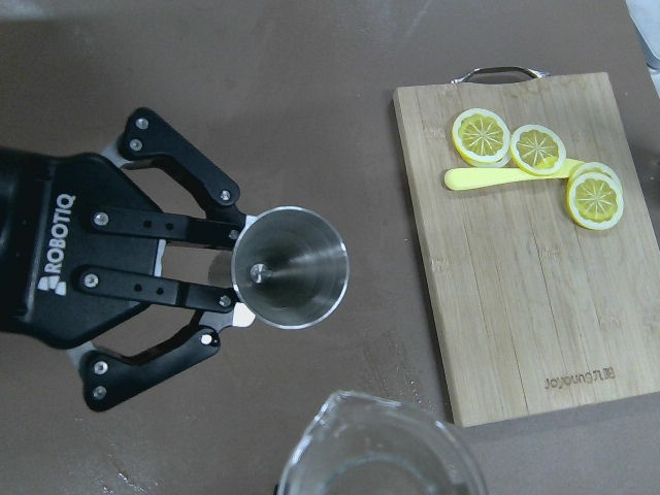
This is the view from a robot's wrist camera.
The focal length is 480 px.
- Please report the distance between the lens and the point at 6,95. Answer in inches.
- I'd say 17.5 in.
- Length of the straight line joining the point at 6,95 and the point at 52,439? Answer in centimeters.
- My estimate is 31.5 cm.
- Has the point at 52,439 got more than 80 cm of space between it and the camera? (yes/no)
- No
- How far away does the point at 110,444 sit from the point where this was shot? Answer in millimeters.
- Estimated at 390 mm.
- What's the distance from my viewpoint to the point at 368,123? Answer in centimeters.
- Somewhere near 48.5 cm.
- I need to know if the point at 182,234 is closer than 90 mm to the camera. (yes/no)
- No
